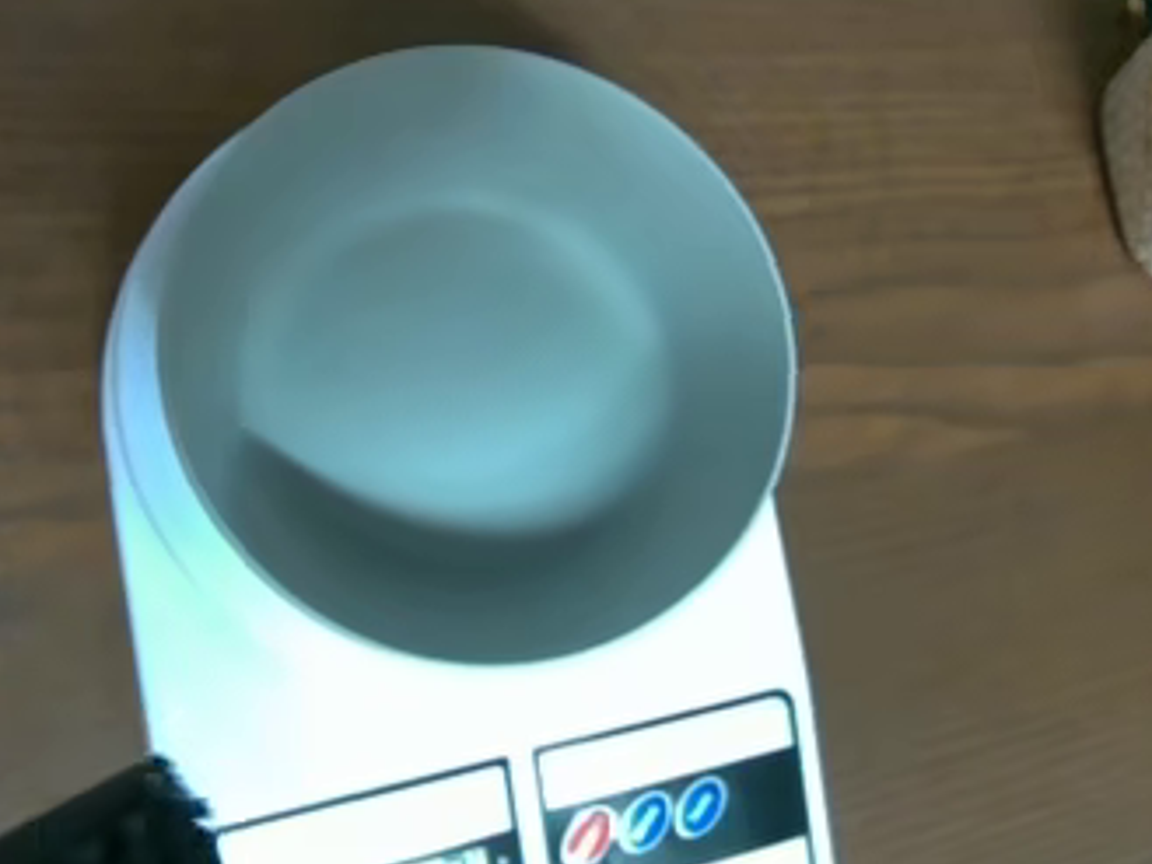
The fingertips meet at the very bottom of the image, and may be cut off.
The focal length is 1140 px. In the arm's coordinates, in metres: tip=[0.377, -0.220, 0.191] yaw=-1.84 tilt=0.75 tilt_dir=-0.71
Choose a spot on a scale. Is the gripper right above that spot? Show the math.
Scale: pixel (519, 830)
Where the gripper would land: (403, 742)
Gap right in the image ≈ 0.027 m
Gap up in the image ≈ -0.020 m
Image right, in the arm's axes = (cos(yaw), sin(yaw)) = (cos(-1.84), sin(-1.84)) = (-0.266, -0.964)
Image up, in the arm's axes = (-sin(yaw), cos(yaw)) = (0.964, -0.266)
Move = gap right × image right + gap up × image up = 0.027 × (-0.266, -0.964) + (-0.020) × (0.964, -0.266) = (-0.026, -0.021) m
Target = tip + move = (0.377, -0.220) + (-0.026, -0.021) = (0.351, -0.241) m
Distance to move = √((-0.026)² + (-0.021)²) = 0.033 m
Lined up (within 0.02 m)? 0.033 ≥ 0.02, so no
